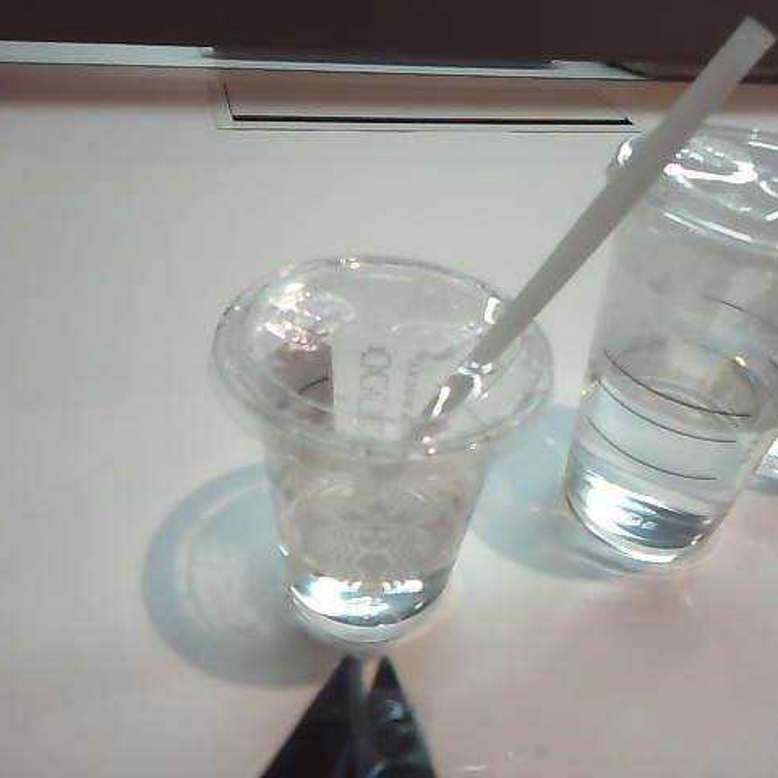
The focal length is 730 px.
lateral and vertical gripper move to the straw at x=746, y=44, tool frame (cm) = 7.3 right and 6.8 up
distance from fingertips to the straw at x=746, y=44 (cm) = 14.6
